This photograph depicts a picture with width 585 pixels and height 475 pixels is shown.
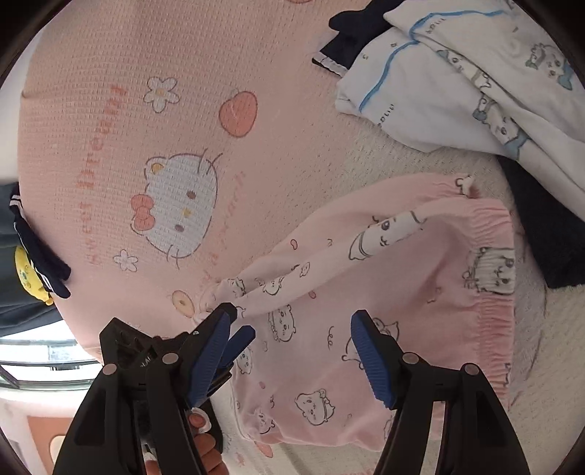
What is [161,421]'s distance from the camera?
4.3 cm

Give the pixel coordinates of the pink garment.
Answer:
(402, 286)

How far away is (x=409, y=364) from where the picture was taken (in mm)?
70

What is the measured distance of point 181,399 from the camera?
59 mm

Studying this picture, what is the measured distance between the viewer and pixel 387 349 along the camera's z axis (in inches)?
3.27
